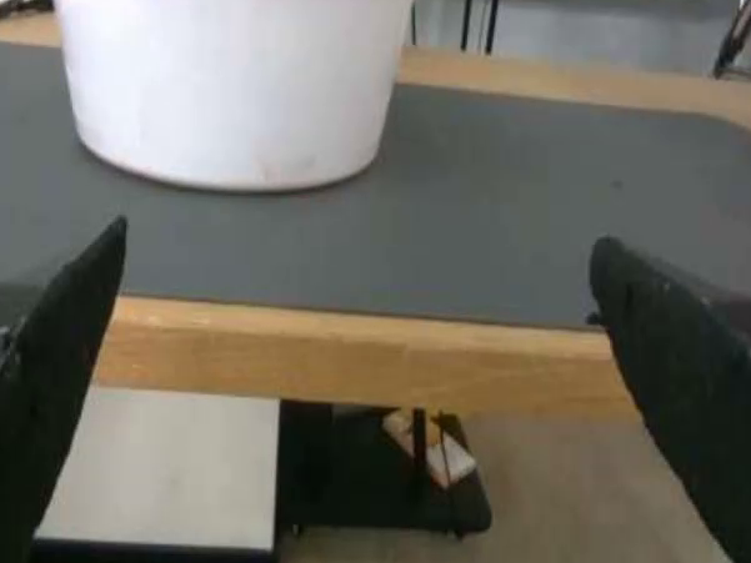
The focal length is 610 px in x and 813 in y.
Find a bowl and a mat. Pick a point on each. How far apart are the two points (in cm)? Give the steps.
Bowl: pixel (230, 60), depth ≈ 29.2 cm
Mat: pixel (486, 204), depth ≈ 35.2 cm
Difference in the image plane ≈ 14.9 cm
Depth difference = 35.2 - 29.2 = 6.0 cm
Straight-line distance = √(difference in the image plane² + depth difference²) = √(14.9² + 6.0²) = 16.1 cm
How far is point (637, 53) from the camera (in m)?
2.995
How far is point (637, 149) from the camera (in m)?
0.483
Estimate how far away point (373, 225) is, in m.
0.314
